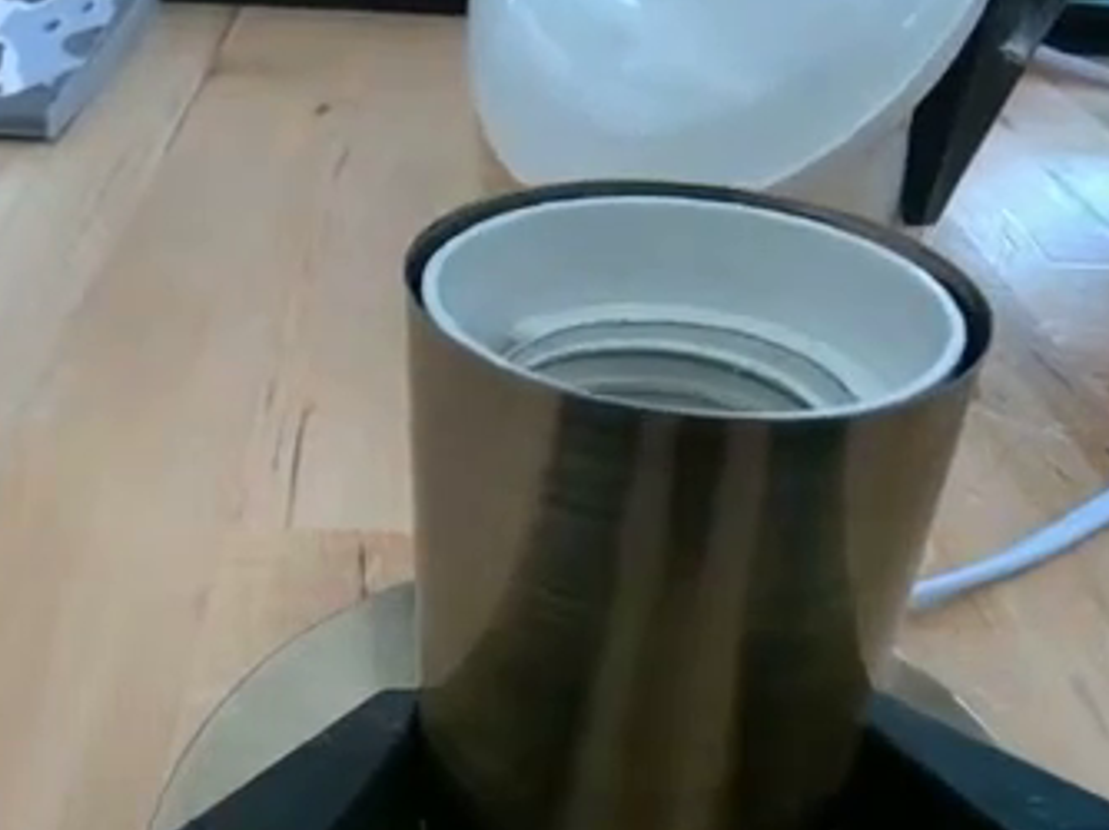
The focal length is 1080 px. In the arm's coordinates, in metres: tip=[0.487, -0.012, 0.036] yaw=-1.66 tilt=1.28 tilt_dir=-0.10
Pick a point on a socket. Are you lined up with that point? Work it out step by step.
Socket: pixel (675, 576)
Where the gripper would land if lowered straight down: (642, 739)
Gap right in the image ≈ -0.002 m
Gap up in the image ≈ -0.018 m (measured parallel to the ground, though from here the point appears above the landing spot)
Image right, in the arm's axes = (cos(yaw), sin(yaw)) = (cos(-1.66), sin(-1.66)) = (-0.089, -0.996)
Image up, in the arm's axes = (-sin(yaw), cos(yaw)) = (0.996, -0.089)
Move = gap right × image right + gap up × image up = -0.002 × (-0.089, -0.996) + (-0.018) × (0.996, -0.089) = (-0.018, 0.004) m
Goal = tip + move = (0.487, -0.012) + (-0.018, 0.004) = (0.469, -0.008) m
Distance to move = √((-0.018)² + 0.004²) = 0.018 m
Lined up (within 0.02 m)? 0.018 < 0.02, so yes
